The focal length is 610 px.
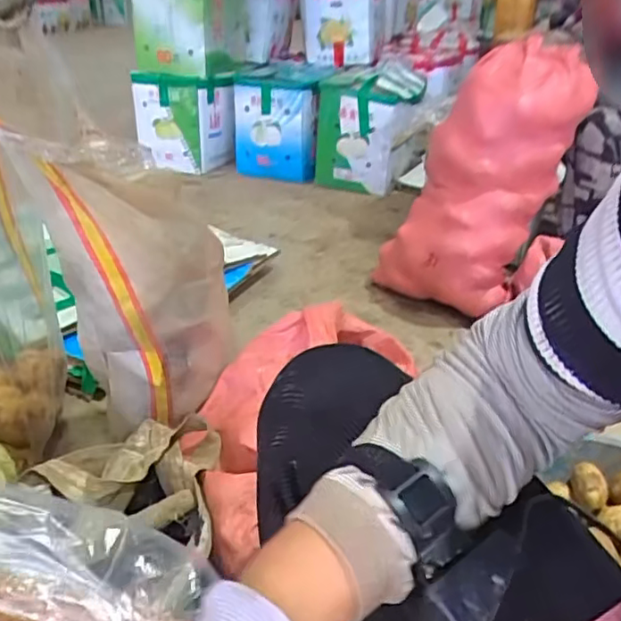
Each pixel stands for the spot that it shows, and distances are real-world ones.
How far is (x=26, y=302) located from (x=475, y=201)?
921mm

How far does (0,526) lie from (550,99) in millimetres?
1256

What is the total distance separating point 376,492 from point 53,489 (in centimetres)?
47.3

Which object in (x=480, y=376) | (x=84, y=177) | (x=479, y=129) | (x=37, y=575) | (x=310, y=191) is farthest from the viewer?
(x=310, y=191)

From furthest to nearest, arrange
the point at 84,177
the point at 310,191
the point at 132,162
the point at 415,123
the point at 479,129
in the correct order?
the point at 310,191
the point at 415,123
the point at 479,129
the point at 132,162
the point at 84,177

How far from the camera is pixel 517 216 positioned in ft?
4.383

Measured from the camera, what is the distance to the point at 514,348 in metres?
0.351

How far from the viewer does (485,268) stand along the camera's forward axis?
1.323m

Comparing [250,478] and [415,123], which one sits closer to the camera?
[250,478]

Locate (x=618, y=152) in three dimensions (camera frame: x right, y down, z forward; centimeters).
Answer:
(69.8, -35.9, 137.4)

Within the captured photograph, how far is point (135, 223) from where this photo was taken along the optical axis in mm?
622

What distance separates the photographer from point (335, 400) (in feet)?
1.361

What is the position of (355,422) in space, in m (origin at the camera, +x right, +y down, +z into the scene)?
(0.031, 0.076, 0.411)

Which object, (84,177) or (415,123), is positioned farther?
(415,123)

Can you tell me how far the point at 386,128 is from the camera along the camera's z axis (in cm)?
184.5

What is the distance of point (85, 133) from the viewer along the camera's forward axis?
0.682m

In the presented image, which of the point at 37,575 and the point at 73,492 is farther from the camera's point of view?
the point at 73,492

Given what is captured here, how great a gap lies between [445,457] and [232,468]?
15.95 inches

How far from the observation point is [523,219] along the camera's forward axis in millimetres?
1351

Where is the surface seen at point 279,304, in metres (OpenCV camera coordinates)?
(-0.072, -0.014, 1.429)

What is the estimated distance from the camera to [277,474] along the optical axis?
16.27 inches

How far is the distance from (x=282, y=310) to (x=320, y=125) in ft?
3.273

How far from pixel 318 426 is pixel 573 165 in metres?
1.284
